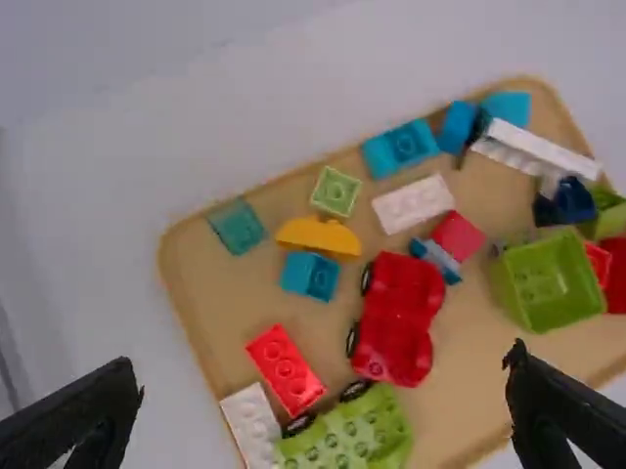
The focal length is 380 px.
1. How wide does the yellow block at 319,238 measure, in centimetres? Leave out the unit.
2.3
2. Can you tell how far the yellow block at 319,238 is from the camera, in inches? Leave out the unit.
11.3
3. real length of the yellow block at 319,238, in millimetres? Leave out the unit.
62
